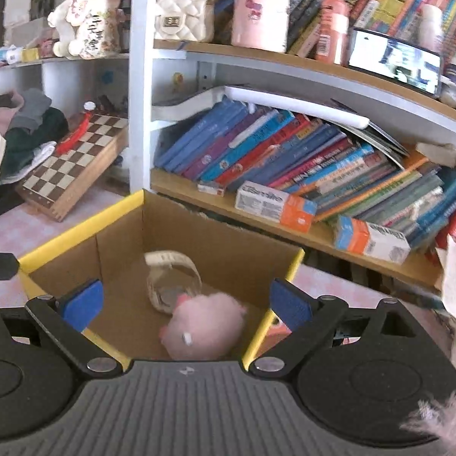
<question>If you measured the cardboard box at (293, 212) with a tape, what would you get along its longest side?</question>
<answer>Around 14.5 cm, longest side.</answer>
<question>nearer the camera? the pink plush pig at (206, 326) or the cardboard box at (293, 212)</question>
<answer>The pink plush pig is closest.</answer>
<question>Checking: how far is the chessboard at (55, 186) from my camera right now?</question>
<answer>Around 51.5 cm.</answer>
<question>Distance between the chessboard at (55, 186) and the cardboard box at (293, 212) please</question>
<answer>My estimate is 44.6 cm.</answer>
